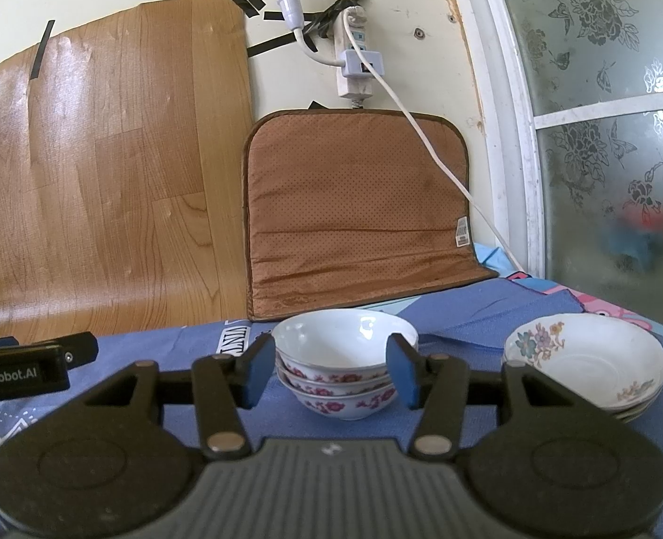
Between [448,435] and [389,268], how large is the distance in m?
0.488

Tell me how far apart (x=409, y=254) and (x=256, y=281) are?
246mm

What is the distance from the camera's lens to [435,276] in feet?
1.711

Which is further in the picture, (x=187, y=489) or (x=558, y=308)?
(x=558, y=308)

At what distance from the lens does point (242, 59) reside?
46.8 centimetres

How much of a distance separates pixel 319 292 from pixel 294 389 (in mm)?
315

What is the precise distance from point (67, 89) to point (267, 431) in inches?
24.13

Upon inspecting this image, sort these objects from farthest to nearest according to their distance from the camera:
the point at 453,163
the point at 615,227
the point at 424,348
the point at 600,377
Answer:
the point at 453,163, the point at 615,227, the point at 424,348, the point at 600,377

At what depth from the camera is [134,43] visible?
41.8cm

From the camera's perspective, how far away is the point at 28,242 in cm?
44.7

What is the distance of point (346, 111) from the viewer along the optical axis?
0.503 metres

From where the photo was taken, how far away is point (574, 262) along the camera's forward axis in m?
0.492

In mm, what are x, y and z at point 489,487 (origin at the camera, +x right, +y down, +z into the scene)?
(25, 34, 43)

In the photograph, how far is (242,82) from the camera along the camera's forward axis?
0.475 m

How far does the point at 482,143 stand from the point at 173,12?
60.3cm

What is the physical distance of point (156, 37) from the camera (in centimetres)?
42.5

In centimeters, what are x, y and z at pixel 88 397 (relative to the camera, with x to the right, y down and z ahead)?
(-5.5, 3.0, 6.2)

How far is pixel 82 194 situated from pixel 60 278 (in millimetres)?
153

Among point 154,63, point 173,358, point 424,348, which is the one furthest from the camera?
point 154,63

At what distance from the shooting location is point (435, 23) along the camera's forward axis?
20.71 inches

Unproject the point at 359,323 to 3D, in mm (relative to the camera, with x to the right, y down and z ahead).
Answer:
(20, 38, 244)

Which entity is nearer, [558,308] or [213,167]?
[558,308]

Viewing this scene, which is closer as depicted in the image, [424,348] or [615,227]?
[424,348]
